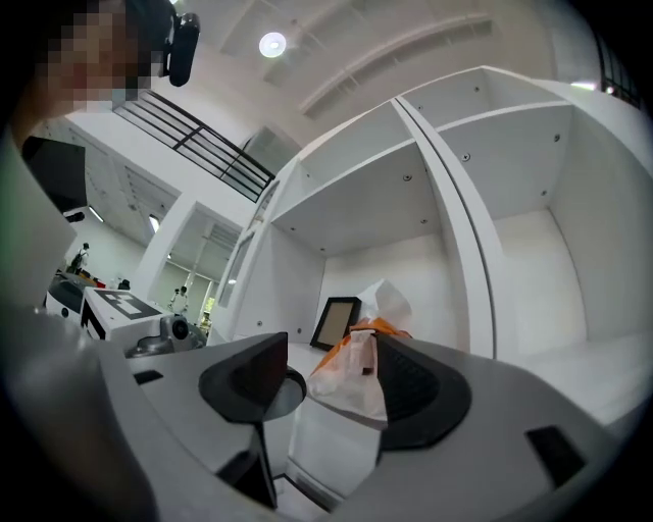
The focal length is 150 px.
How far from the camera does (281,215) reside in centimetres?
38.7

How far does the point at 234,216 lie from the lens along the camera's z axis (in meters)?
1.832

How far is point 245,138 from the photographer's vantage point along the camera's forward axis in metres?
2.338

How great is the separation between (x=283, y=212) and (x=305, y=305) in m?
0.280

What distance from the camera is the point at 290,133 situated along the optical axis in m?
2.825

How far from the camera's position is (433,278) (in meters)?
0.304

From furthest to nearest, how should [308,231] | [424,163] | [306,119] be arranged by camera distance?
[306,119] → [308,231] → [424,163]

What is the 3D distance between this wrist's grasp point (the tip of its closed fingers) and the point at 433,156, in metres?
0.223

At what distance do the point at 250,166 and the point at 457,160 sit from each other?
3078 mm

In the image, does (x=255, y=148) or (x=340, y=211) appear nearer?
(x=340, y=211)

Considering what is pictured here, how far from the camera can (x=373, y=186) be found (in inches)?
10.30

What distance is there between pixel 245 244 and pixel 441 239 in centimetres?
60.4

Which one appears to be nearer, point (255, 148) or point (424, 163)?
point (424, 163)

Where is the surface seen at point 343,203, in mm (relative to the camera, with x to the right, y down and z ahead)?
(32, -119, 316)

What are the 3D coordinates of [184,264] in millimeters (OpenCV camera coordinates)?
(-4759, 171, 4001)

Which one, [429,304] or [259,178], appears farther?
[259,178]

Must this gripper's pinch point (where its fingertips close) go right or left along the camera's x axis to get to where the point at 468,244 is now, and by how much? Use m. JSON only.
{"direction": "right", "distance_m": 0.112}

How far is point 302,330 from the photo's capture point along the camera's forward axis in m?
0.436

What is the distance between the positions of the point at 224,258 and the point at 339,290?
385.5cm

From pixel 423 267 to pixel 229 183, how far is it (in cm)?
278.8

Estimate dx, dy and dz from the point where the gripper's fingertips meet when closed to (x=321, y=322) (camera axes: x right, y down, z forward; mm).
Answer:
(-11, 126, 311)

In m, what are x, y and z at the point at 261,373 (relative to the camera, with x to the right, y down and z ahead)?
(-0.033, 0.057, 0.063)

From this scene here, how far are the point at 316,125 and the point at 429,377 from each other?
3.925 metres

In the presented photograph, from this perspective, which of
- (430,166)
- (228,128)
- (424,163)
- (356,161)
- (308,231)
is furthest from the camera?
(228,128)

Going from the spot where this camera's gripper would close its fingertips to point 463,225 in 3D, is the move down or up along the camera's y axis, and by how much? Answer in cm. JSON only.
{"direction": "up", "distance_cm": 8.0}

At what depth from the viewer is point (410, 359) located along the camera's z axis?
5.7 centimetres

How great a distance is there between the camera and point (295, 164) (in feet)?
1.756
